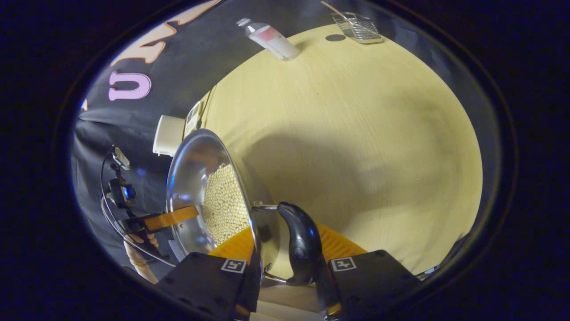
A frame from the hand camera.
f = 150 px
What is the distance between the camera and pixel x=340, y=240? about 8.7 centimetres
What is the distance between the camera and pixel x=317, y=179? about 15.0 centimetres
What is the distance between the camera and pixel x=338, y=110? about 14.2 centimetres
